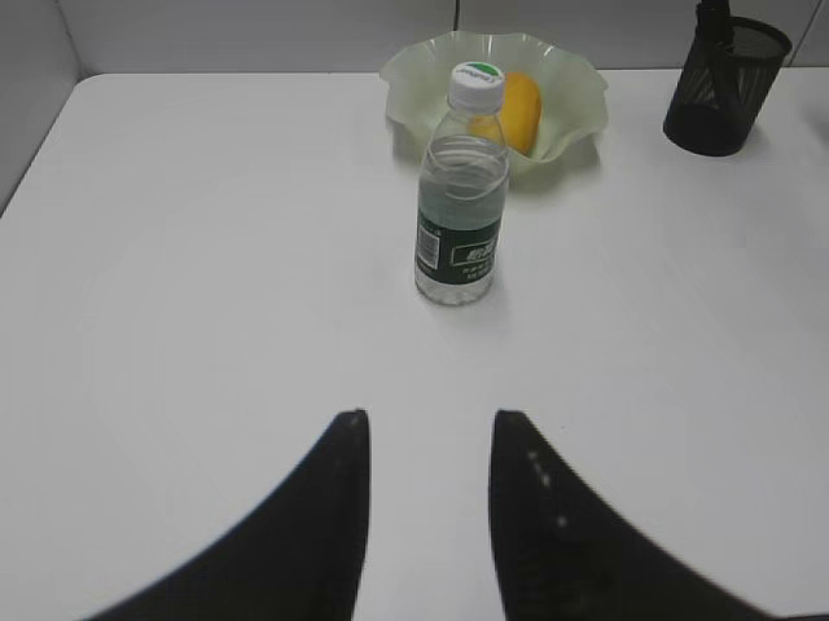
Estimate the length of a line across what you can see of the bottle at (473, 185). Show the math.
True span ≈ 5.6 cm
Edge pixels: (420, 178), (507, 190)
Span in pixels = √((507 - 420)² + (190 - 178)²) = 88 px
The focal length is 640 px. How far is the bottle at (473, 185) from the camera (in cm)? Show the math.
Depth = focal length · true span / span in pixels = 640 · 5.6 / 88 = 40.7 cm
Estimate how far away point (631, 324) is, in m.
0.461
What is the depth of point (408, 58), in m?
0.615
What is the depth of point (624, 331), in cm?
45.6
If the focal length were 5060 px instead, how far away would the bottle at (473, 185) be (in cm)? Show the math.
Depth = focal length · true span / span in pixels = 5060 · 5.6 / 88 = 322.0 cm
